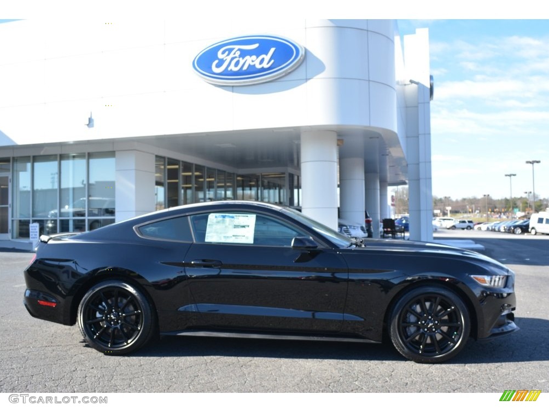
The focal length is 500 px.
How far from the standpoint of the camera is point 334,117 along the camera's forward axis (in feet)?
40.2

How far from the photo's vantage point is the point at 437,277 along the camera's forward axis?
14.6 feet

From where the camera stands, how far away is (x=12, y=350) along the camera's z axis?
494 centimetres

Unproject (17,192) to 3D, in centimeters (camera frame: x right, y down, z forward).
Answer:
(-919, -47, 1775)

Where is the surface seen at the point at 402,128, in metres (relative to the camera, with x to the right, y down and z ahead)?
(4.82, -2.93, 18.67)

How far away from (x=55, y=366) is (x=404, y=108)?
20.8 metres

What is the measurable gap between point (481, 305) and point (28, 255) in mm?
13458

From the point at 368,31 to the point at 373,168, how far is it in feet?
46.4

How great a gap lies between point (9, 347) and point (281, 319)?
111 inches

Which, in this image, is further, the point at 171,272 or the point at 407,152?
the point at 407,152

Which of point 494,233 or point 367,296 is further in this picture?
point 494,233

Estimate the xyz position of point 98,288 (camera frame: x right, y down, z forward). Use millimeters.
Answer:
(-1718, 805, 4830)

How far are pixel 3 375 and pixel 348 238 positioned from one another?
11.2 feet

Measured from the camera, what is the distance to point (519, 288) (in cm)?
889

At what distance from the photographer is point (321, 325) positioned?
4515 mm

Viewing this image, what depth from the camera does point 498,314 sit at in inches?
176

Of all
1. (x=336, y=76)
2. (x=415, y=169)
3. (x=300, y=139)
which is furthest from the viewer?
(x=415, y=169)

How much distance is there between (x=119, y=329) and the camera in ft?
15.8

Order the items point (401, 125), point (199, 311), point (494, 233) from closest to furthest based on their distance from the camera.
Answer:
point (199, 311) < point (401, 125) < point (494, 233)

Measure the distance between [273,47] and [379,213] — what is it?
20594 mm

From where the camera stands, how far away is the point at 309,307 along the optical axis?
14.9ft

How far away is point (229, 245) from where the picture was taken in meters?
4.80

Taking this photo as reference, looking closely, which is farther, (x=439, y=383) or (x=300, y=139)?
(x=300, y=139)
